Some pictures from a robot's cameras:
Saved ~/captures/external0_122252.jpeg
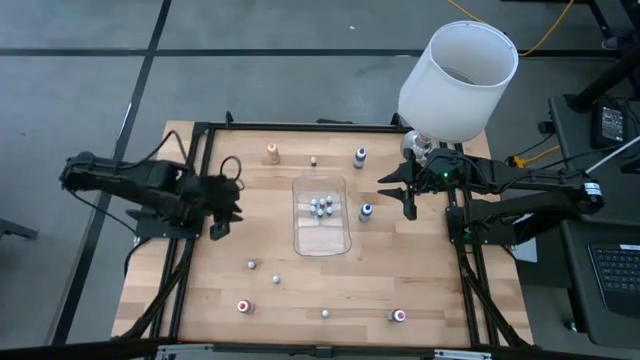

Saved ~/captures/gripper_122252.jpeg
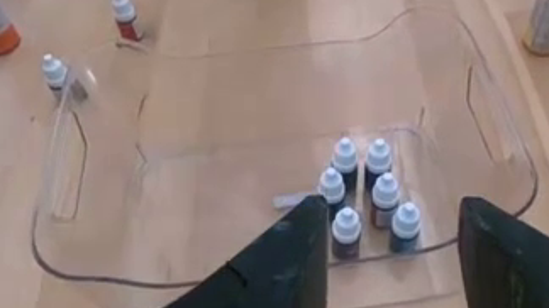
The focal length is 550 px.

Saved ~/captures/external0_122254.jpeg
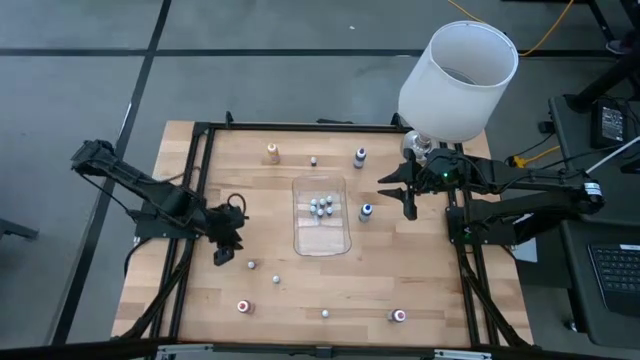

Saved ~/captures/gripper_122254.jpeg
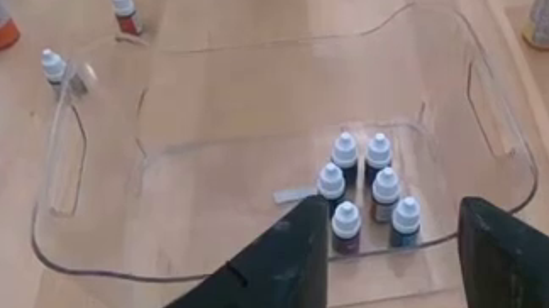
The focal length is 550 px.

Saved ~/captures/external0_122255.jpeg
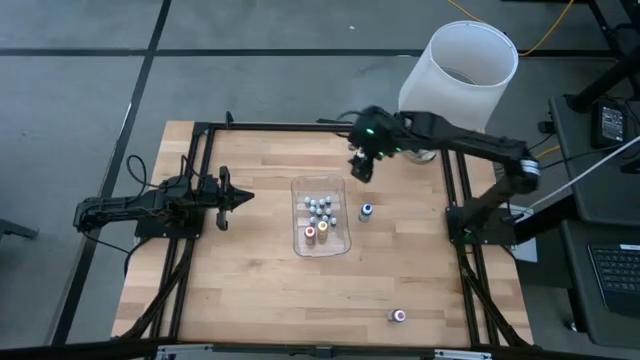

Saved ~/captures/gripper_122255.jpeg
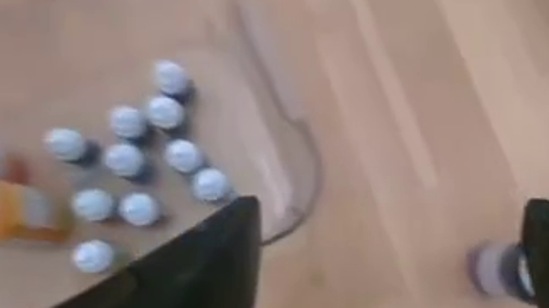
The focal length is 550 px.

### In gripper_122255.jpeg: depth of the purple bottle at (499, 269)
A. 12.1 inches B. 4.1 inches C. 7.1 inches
A

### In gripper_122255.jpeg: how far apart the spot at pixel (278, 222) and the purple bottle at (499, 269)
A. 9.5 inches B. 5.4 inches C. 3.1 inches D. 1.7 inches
B

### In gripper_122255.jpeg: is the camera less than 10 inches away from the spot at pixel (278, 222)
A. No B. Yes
A

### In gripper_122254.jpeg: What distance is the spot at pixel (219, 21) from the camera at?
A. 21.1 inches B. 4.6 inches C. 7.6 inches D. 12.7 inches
A

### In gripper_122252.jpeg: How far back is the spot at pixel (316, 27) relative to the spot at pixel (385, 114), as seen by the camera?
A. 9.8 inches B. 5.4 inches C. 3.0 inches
C

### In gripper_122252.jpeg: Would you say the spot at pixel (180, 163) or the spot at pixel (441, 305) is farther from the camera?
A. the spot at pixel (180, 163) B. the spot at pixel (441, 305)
A

